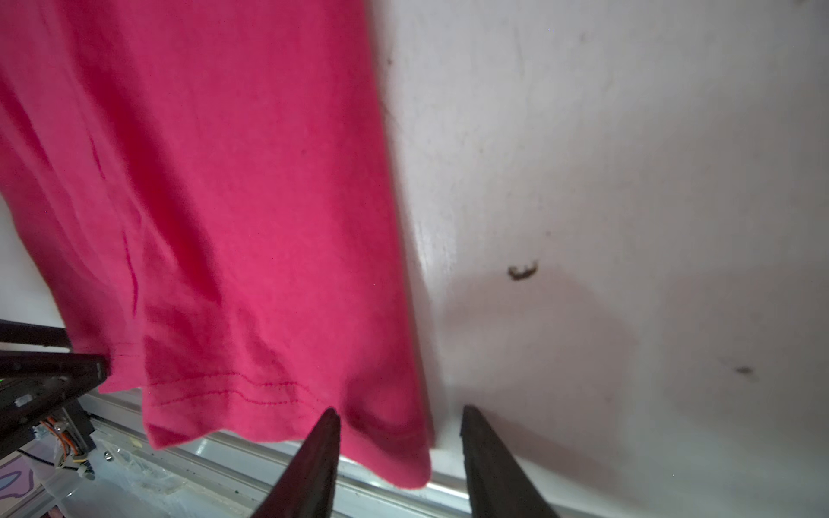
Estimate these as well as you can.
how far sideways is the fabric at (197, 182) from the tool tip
left 0.066 metres
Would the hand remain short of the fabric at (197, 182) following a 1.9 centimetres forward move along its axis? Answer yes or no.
yes
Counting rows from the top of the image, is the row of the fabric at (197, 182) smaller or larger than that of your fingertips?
smaller
